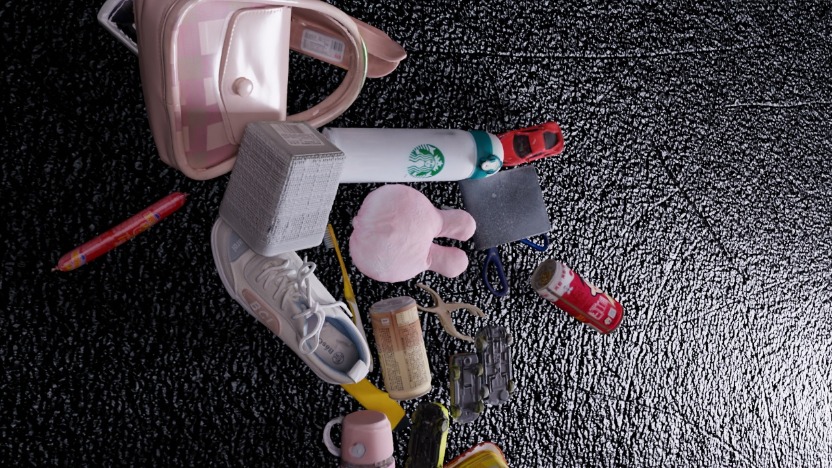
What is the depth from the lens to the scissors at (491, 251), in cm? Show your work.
Edges: (441, 207), (548, 238)
Actual size parallel to the image plane ≈ 15.0 cm
Apparent size = √((548 − 441)² + (238 − 207)²) = 111 px
Focal length ≈ 600 px
Depth = focal length × actual size ÷ apparent size = 600 × 15.0 ÷ 111 = 81.1 cm
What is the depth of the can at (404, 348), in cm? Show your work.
Edges: (390, 298), (411, 398)
Actual size parallel to the image plane ≈ 12.6 cm
Apparent size = √((411 − 390)² + (398 − 298)²) = 102 px
Depth = focal length × actual size ÷ apparent size = 600 × 12.6 ÷ 102 = 74.1 cm
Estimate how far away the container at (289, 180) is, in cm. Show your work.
Edges: (304, 122), (260, 254)
Actual size parallel to the image plane ≈ 14.7 cm
Apparent size = √((304 − 260)² + (254 − 122)²) = 139 px
Depth = focal length × actual size ÷ apparent size = 600 × 14.7 ÷ 139 = 63.5 cm
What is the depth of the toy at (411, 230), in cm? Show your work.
Edges: (352, 232), (474, 232)
Actual size parallel to the image plane ≈ 15.2 cm
Apparent size = 474 − 352 = 122 px
Depth = focal length × actual size ÷ apparent size = 600 × 15.2 ÷ 122 = 74.8 cm
